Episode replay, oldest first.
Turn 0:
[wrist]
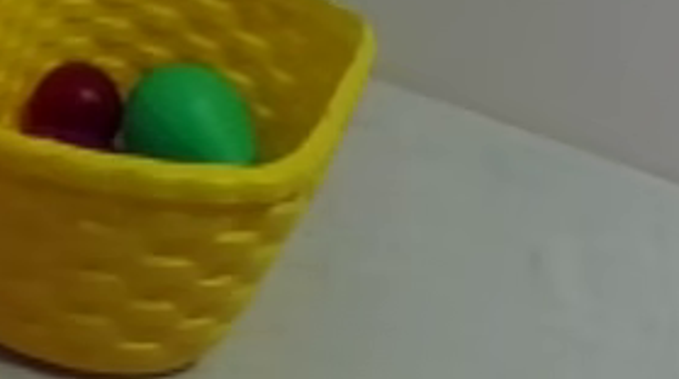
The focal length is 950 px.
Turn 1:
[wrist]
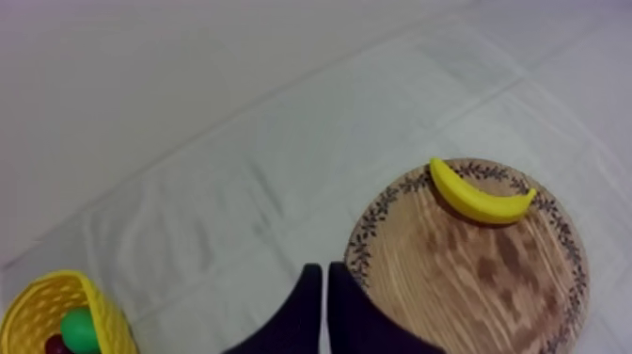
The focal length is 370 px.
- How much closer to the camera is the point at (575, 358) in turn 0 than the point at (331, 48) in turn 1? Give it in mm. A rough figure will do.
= 143
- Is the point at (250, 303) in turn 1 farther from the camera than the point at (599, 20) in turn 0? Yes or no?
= No
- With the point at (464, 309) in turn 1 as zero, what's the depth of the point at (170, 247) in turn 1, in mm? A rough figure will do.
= 118
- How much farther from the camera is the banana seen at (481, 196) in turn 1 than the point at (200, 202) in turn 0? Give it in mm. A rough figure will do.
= 131
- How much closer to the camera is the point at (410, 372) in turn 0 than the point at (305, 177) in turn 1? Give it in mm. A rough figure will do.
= 107
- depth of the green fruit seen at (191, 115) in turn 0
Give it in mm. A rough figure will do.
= 450
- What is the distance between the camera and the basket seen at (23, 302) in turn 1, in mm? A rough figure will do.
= 327
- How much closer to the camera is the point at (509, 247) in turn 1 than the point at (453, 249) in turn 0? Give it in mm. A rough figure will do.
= 101
